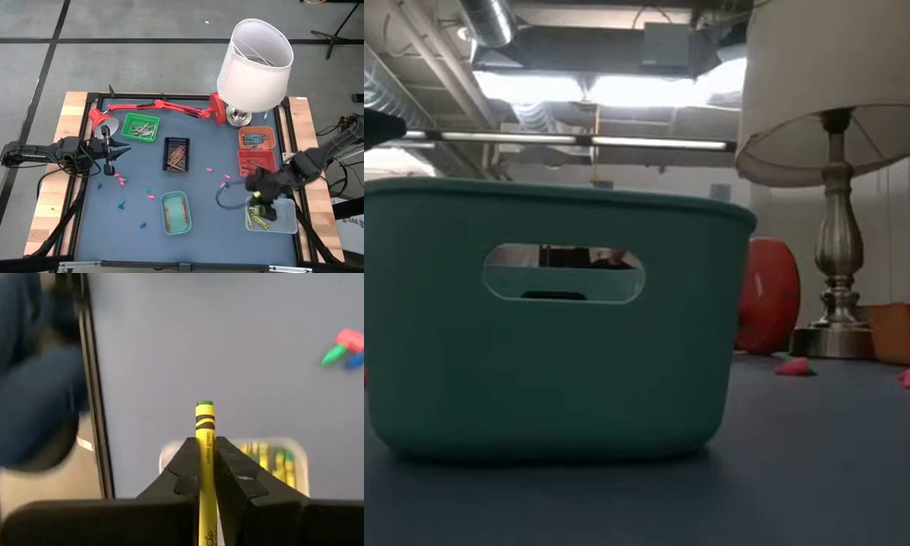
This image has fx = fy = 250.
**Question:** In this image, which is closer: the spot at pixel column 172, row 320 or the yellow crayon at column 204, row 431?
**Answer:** The yellow crayon at column 204, row 431.

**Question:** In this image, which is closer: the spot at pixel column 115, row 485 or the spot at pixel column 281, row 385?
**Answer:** The spot at pixel column 281, row 385.

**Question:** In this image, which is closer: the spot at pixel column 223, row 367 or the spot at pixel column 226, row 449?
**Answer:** The spot at pixel column 226, row 449.

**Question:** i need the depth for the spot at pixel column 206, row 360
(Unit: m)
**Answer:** 0.280 meters.

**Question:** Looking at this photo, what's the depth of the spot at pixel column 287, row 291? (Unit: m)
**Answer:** 0.246 meters.

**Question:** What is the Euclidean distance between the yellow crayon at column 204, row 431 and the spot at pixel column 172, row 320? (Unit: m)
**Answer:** 0.227 meters.

